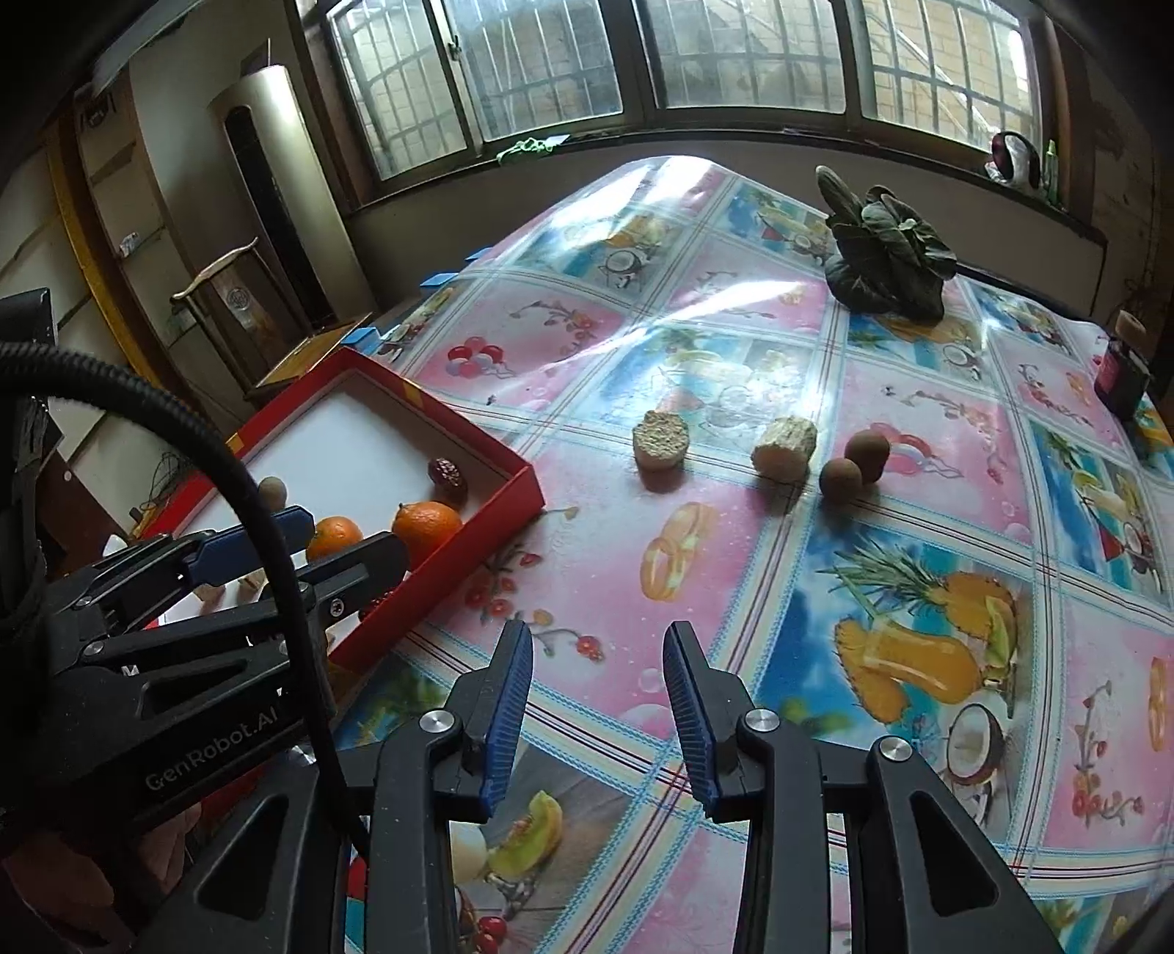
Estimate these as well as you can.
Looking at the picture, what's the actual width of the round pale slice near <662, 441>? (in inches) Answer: Roughly 1.1 inches.
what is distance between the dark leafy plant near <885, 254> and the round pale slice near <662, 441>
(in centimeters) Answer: approx 29.2 centimeters
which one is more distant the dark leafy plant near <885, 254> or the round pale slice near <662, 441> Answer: That's the dark leafy plant.
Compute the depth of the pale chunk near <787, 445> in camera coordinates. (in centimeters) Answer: 18.9 centimeters, roughly.
